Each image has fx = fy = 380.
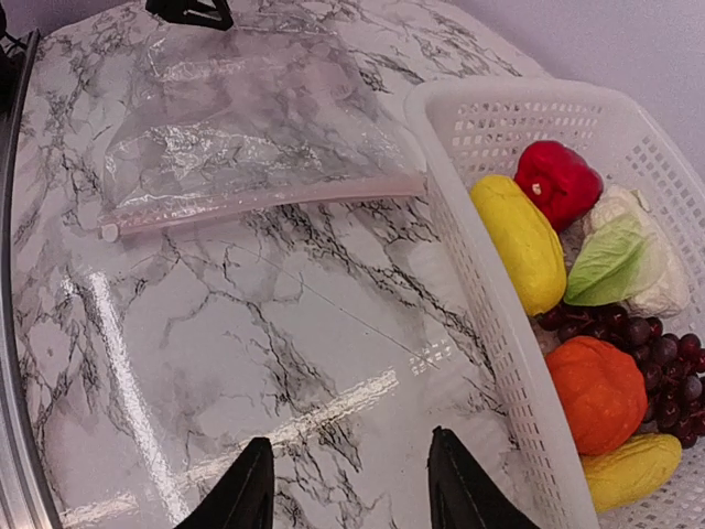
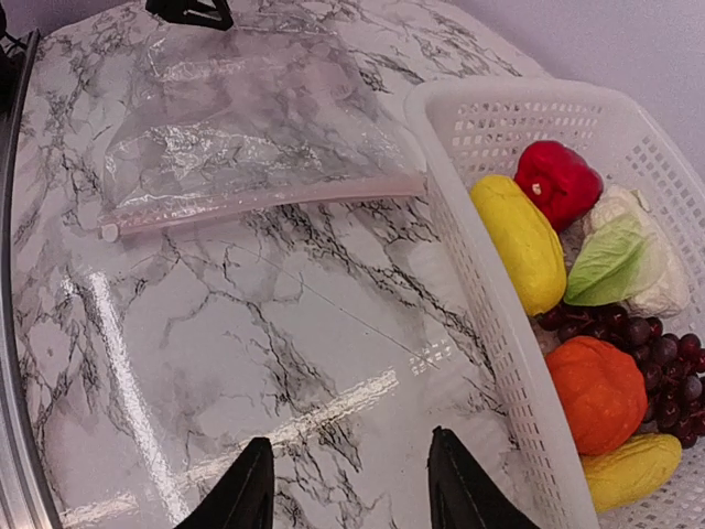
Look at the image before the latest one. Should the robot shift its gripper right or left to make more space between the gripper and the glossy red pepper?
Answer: left
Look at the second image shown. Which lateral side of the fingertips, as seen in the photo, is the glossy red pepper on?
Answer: right
